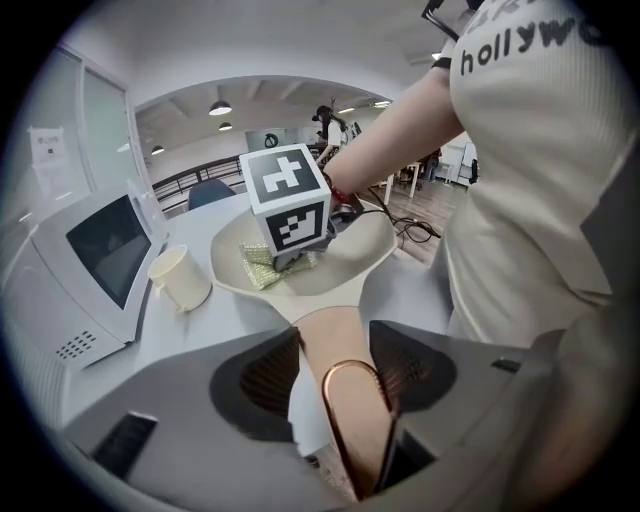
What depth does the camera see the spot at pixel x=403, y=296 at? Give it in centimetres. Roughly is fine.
I'd say 23 centimetres.
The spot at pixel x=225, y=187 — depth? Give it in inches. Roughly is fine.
44 inches.
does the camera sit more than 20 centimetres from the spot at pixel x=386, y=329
No.
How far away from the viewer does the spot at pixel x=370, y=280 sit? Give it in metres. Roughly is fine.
Its depth is about 0.26 metres.
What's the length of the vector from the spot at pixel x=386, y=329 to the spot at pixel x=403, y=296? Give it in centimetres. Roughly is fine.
roughly 16 centimetres
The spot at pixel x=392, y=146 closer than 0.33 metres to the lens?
Yes.
